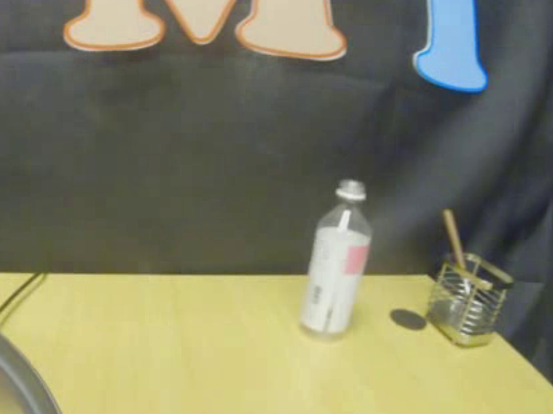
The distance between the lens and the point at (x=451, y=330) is 0.541 meters.
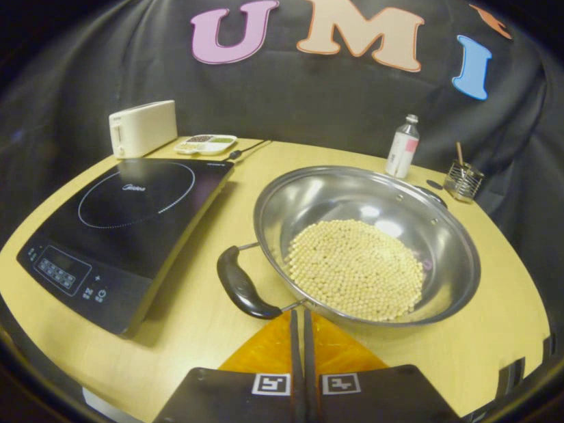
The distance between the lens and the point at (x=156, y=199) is 0.272 meters.
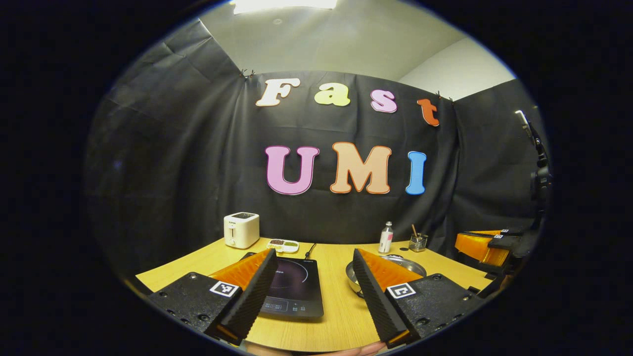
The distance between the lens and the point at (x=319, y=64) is 1.232 meters.
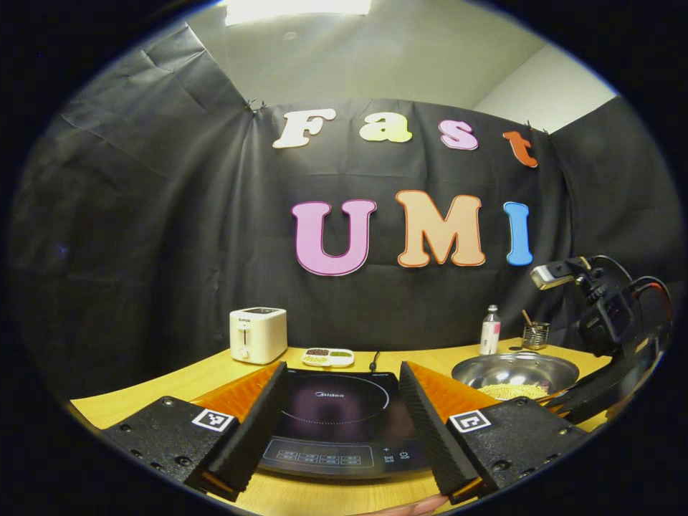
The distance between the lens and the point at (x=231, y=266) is 0.808 meters.
